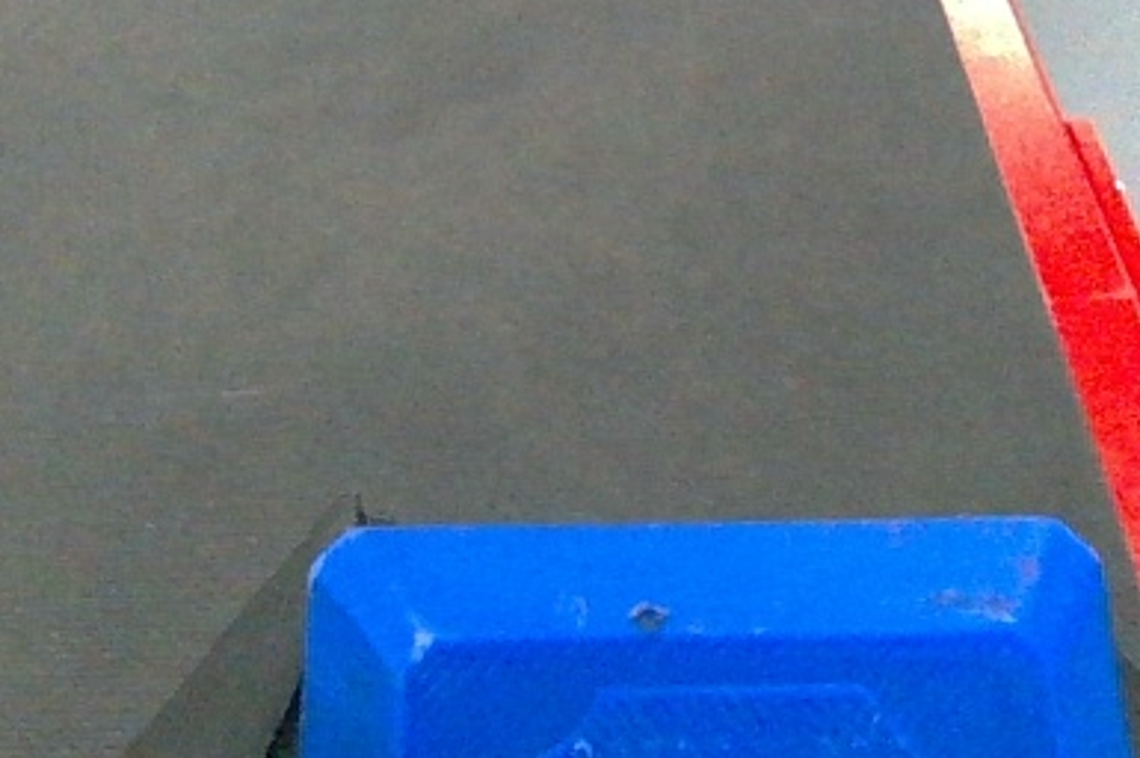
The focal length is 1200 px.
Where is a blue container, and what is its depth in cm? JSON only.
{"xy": [789, 720], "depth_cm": 6.3}
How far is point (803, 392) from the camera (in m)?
0.377
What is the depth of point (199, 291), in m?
0.449
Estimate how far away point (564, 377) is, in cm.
39.3
